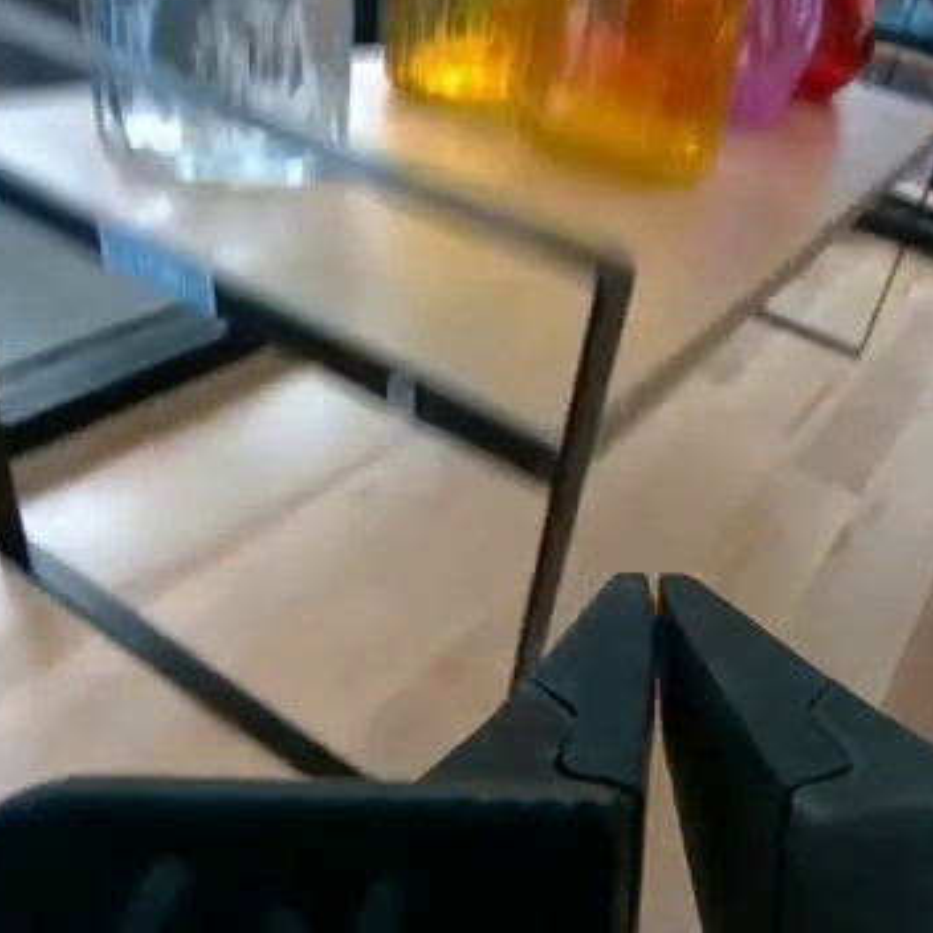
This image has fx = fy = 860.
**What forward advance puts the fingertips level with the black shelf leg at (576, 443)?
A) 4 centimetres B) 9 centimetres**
A

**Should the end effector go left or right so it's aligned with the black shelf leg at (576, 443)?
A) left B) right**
A

